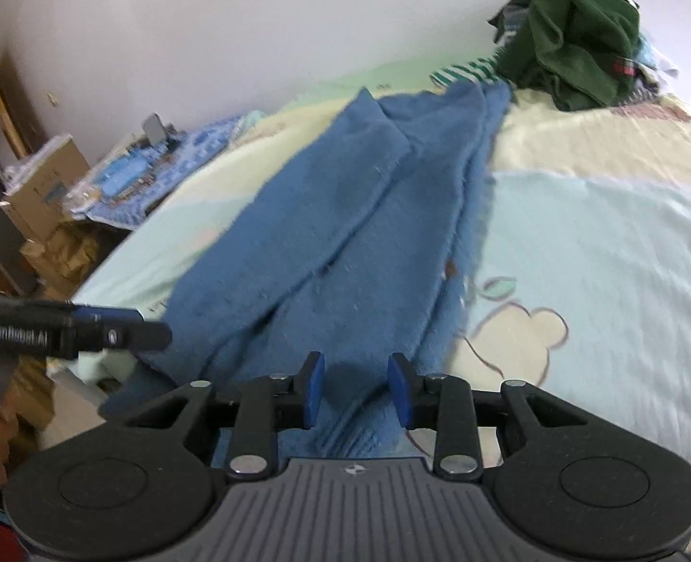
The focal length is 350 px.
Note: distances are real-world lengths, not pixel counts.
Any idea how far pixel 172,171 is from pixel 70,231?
72.9 centimeters
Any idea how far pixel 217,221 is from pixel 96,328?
25.7 centimeters
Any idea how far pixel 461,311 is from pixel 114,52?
141.8 centimeters
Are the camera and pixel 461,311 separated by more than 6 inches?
Yes
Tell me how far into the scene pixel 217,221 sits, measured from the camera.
38.6 centimeters
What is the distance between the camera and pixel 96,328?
14.6 centimeters
